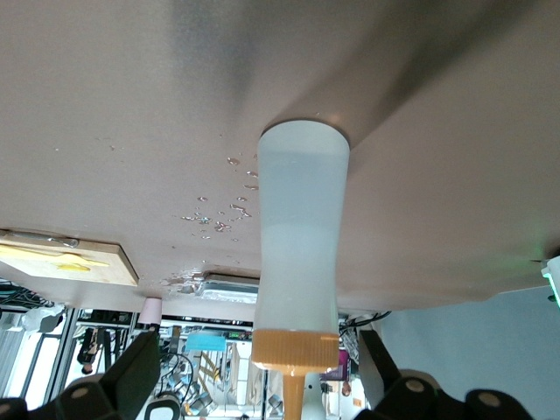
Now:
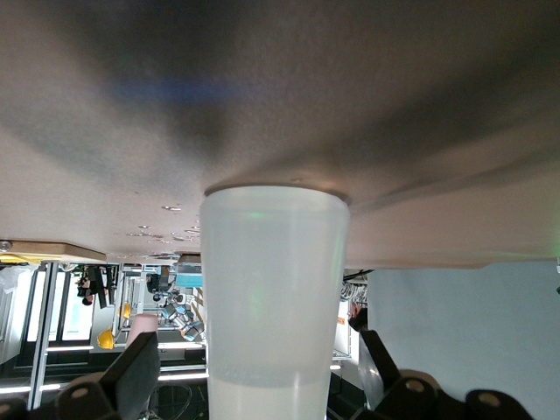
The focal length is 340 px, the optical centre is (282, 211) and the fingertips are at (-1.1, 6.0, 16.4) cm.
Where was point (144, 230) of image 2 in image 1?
[199, 206]
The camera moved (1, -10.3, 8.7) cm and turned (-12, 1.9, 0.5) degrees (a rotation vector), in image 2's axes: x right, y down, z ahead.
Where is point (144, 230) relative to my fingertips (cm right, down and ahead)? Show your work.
Match in image 1: (199, 206)
Lens distortion: small
Corrected for the turn = (199, 206) rotated by (12, -1.9, -0.5) degrees = (184, 134)
Parallax in y = 134 - 230 = -96 px
Pixels from centre = 134 - 211 = -77 px
Depth = (focal length · move down - pixels from centre · move ahead) / parallax = (340 · (-10.3) - (-77) · 8.7) / (-96) = (-3502 - (-669.9)) / (-96) = -2832.1 / (-96) = 29.5 cm
Right of the camera = (x - centre x) · depth / focal length = (144 - 282) · 29.5 / 340 = -12.0 cm
Down from the camera = (y - centre y) · depth / focal length = (230 - 211) · 29.5 / 340 = 1.6 cm
From the fingertips = (right, down, depth) - fingertips = (-12.0, 1.6, 29.5) - (-1.1, 6.0, 16.4) = (-10.9, -4.4, 13.1) cm
Would the fingertips close on that exact spot? no
